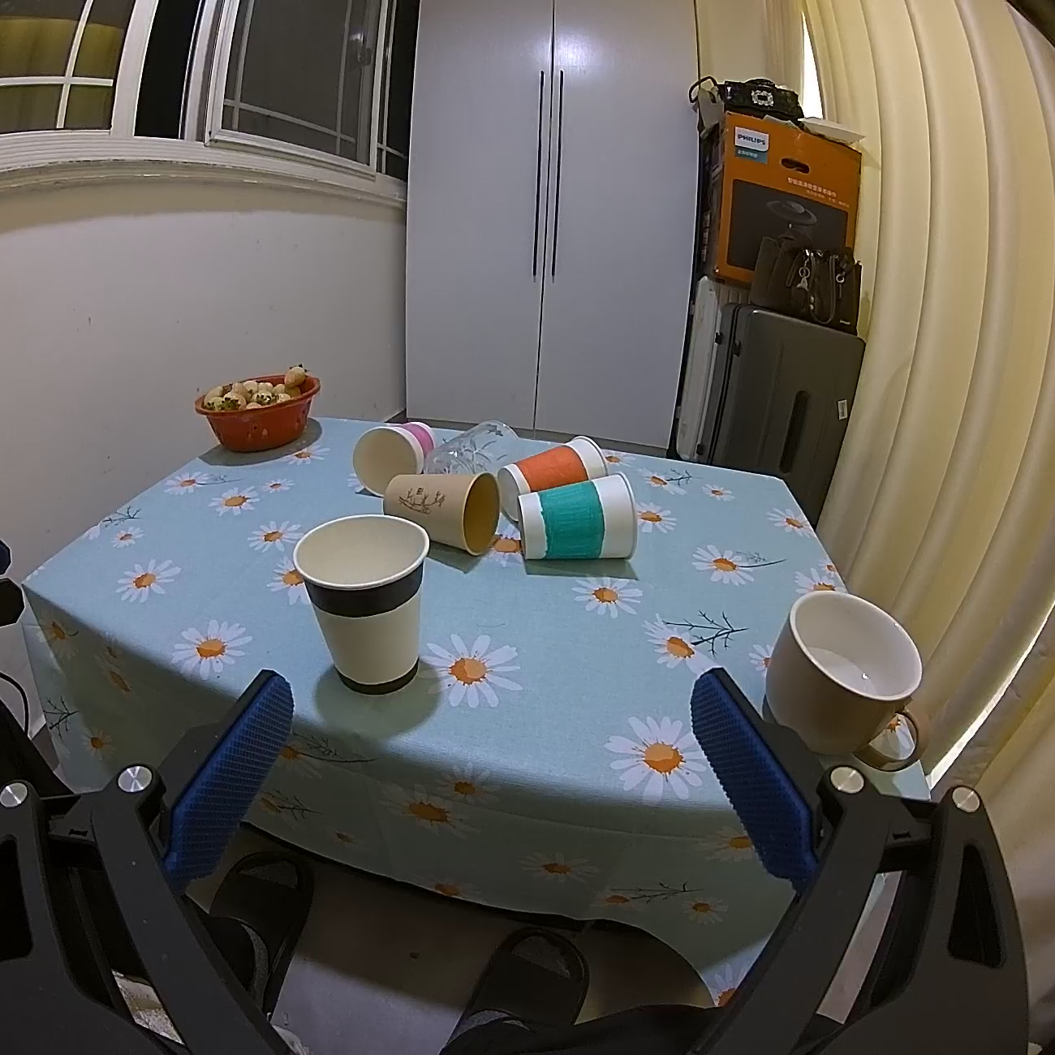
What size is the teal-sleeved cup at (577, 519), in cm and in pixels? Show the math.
Real span ≈ 9.4 cm
Endpoints: (521, 525), (636, 514)
Span in pixels = √((636 − 521)² + (525 − 514)²) = 116 px
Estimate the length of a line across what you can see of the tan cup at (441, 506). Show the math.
Real span ≈ 5.7 cm
Endpoints: (441, 474), (441, 542)
Span in pixels = 542 − 474 = 68 px
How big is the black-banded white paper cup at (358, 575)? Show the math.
Real span ≈ 10.5 cm
Endpoints: (349, 686), (364, 515)
Span in pixels = √((364 − 349)² + (686 − 515)²) = 172 px
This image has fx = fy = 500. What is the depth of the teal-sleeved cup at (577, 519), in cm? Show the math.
Distance = focal length × real span / span in pixels = 500 × 9.4 / 116 = 40.5 cm
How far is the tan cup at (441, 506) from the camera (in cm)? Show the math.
Distance = focal length × real span / span in pixels = 500 × 5.7 / 68 = 41.9 cm
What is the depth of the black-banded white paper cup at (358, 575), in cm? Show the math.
Distance = focal length × real span / span in pixels = 500 × 10.5 / 172 = 30.5 cm
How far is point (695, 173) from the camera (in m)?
1.226
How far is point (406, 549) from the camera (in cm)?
28.9
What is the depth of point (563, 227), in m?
1.447
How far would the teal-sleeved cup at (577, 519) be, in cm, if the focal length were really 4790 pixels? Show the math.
Distance = focal length × real span / span in pixels = 4790 × 9.4 / 116 = 388.2 cm
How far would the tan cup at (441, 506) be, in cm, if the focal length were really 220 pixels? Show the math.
Distance = focal length × real span / span in pixels = 220 × 5.7 / 68 = 18.4 cm
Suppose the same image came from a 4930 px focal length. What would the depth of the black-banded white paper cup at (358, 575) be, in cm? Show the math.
Distance = focal length × real span / span in pixels = 4930 × 10.5 / 172 = 301.0 cm
